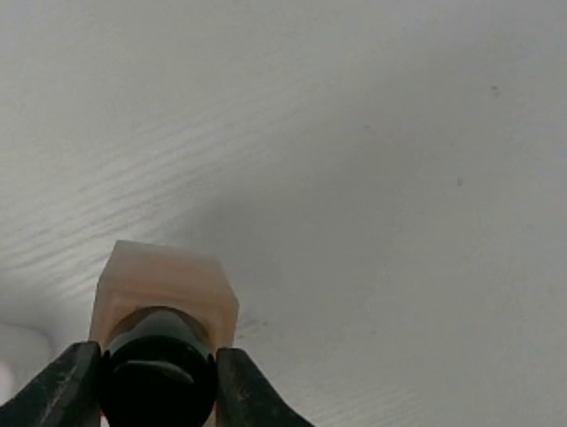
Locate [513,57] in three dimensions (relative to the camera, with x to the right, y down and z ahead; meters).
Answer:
(0.091, -0.061, 0.307)

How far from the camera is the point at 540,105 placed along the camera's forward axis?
308mm

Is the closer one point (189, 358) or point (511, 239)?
point (189, 358)

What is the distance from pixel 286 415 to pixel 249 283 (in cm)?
19.4

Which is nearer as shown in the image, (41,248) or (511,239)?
(41,248)

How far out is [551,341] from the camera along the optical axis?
1.011ft

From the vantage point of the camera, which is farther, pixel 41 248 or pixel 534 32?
pixel 534 32

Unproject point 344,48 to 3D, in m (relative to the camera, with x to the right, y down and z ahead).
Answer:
(0.024, -0.065, 0.300)

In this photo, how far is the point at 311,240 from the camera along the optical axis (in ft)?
0.978

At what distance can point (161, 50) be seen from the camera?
29.2cm

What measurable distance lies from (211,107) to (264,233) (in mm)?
56

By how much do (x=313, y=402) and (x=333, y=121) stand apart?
115mm

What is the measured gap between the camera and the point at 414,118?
0.303 meters

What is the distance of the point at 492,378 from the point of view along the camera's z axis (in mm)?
306

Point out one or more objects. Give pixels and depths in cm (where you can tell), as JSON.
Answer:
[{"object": "black cap", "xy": [154, 380], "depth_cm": 12.6}, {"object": "tan bottle", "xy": [167, 288]}]

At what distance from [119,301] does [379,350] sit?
0.549 ft

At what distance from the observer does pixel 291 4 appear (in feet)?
0.977

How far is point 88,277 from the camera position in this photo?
0.288 meters
